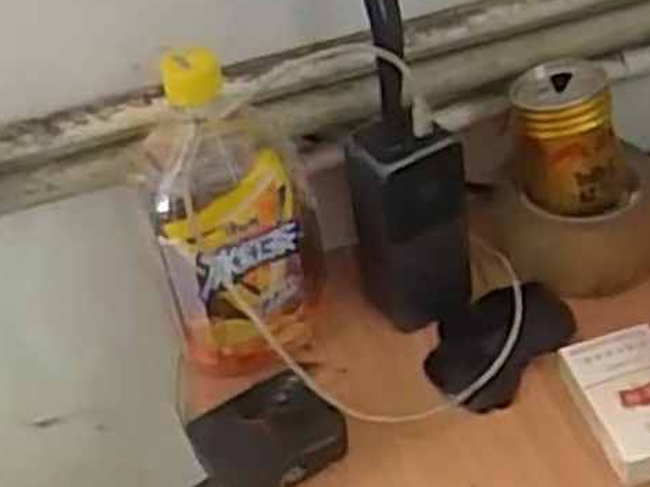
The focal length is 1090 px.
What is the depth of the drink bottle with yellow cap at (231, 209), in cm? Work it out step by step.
Edge pixels: (182, 47), (270, 361)
Physical size ≈ 18.4 cm
Size in pixels = sqrt((270 - 182)^2 + (361 - 47)^2) = 326 px
Depth = focal length * physical size / size in pixels = 1090 * 18.4 / 326 = 61.5 cm
